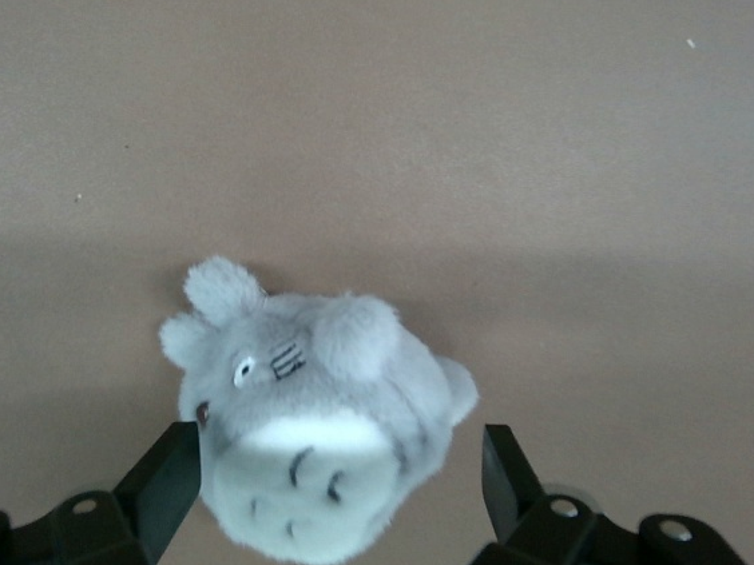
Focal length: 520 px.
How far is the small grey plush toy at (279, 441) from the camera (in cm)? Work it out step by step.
Actual size ≈ 7.6 cm
Endpoints: (232, 537), (353, 296)
Size in the image = √((353 − 232)² + (537 − 296)²) = 270 px
Distance from the camera = focal length × actual size / size in the image = 520 × 7.6 / 270 = 14.6 cm
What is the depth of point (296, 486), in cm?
13.6
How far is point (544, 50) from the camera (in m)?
0.215
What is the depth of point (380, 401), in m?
0.138
